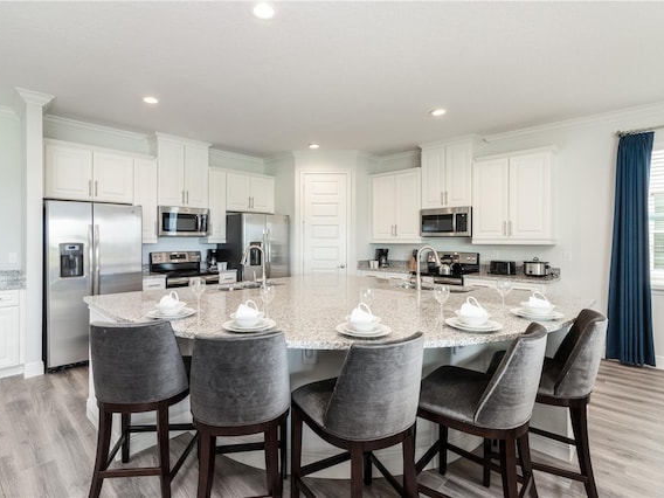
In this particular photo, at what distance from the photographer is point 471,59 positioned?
272cm

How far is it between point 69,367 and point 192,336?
2.96 meters

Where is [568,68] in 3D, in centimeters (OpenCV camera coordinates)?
(182, -140, 290)

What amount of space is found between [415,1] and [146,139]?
3.83 metres

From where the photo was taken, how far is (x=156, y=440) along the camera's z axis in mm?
2310

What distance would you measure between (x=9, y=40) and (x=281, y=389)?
291 centimetres

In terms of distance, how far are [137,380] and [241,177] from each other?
13.7 feet

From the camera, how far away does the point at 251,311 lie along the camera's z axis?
1.67 metres

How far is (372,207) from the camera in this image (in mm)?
5749

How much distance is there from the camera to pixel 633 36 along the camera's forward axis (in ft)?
8.09

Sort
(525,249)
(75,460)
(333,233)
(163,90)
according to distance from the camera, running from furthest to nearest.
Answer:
(333,233), (525,249), (163,90), (75,460)

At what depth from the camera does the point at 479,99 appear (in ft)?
11.5

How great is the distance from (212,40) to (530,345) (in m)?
2.56

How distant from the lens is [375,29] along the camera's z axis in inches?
92.6

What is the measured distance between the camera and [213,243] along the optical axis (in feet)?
17.6

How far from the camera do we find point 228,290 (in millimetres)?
2958

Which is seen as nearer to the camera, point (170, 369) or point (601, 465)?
point (170, 369)

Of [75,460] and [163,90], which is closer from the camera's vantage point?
[75,460]

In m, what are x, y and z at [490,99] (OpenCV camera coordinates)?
(1.49, -1.41, 3.52)

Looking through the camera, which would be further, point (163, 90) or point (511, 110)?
point (511, 110)

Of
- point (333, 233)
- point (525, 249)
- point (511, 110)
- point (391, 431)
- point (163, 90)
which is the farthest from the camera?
point (333, 233)

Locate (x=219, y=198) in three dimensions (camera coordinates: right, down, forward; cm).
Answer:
(-159, -72, 511)

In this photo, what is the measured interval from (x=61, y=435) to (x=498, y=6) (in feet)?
12.4
